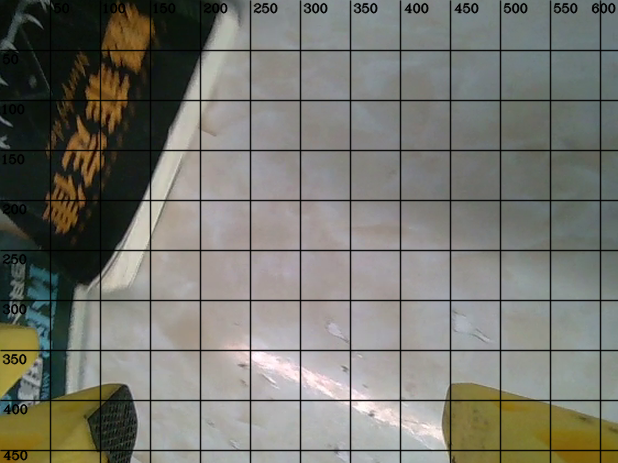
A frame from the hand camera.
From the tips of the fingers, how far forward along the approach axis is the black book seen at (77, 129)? 15.5 centimetres
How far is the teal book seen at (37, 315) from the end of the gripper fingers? 22.1 centimetres
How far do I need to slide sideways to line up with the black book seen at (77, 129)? left 10.7 centimetres
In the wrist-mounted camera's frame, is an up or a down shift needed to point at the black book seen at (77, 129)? up
